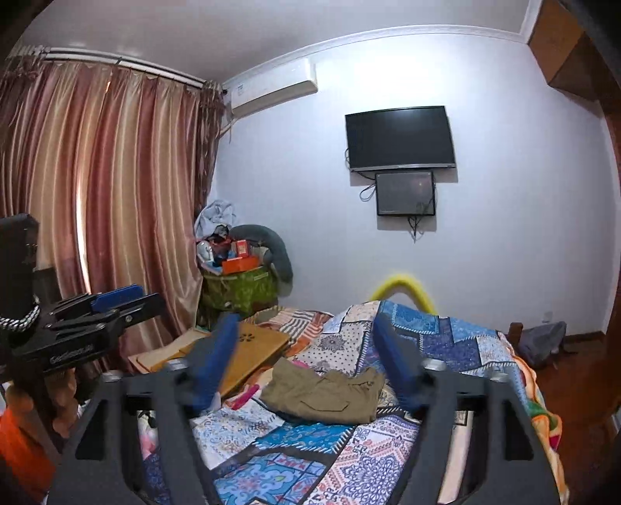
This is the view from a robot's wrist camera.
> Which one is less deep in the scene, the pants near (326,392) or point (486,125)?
The pants near (326,392), by the look of it.
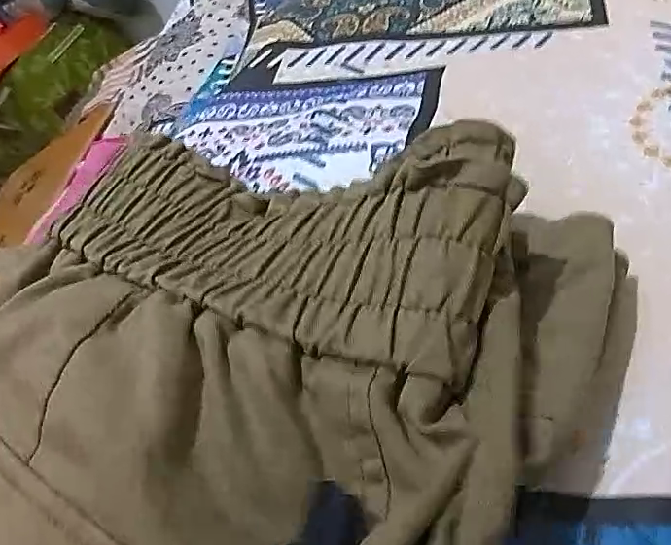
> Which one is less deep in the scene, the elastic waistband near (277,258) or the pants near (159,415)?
The pants, by the look of it.
